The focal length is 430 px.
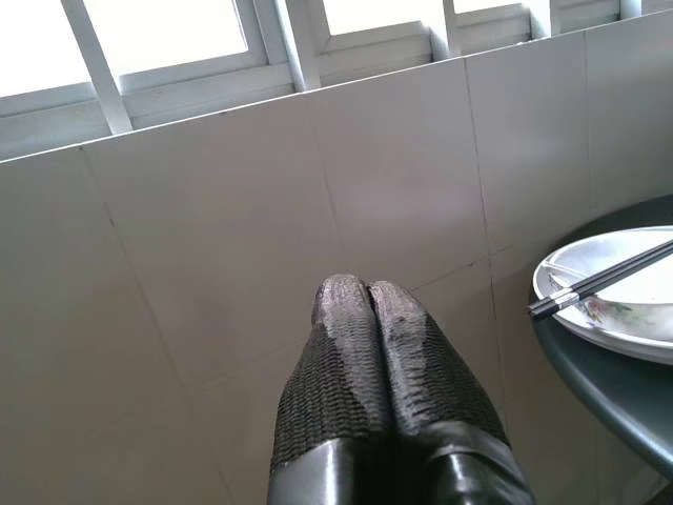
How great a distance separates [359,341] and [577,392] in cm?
32.5

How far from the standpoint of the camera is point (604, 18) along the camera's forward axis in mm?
623

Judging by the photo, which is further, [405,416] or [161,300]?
[161,300]

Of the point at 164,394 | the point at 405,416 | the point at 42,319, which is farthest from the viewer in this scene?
the point at 164,394

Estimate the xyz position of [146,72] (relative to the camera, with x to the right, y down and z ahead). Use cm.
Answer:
(-18.1, -16.9, 39.5)

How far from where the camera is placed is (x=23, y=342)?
32.3 cm

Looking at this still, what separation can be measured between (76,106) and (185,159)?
0.397ft

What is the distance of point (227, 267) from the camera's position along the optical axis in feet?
1.245

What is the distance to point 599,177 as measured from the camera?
577 millimetres

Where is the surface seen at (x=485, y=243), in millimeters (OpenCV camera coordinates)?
(175, -11, 513)

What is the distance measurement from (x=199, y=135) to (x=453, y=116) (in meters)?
0.264

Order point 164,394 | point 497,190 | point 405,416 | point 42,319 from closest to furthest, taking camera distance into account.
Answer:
1. point 405,416
2. point 42,319
3. point 164,394
4. point 497,190

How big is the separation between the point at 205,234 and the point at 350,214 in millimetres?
140

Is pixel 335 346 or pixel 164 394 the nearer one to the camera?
pixel 335 346

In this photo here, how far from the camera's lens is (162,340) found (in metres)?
0.368

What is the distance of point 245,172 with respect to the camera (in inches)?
14.58

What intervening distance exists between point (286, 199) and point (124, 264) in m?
0.146

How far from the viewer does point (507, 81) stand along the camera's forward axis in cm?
47.6

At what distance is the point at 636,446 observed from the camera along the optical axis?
267mm

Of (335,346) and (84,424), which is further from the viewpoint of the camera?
(84,424)

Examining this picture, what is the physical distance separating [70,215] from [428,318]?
331 mm

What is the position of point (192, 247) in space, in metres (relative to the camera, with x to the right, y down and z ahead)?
(-0.126, -0.004, 0.363)

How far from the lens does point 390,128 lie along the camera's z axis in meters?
0.424
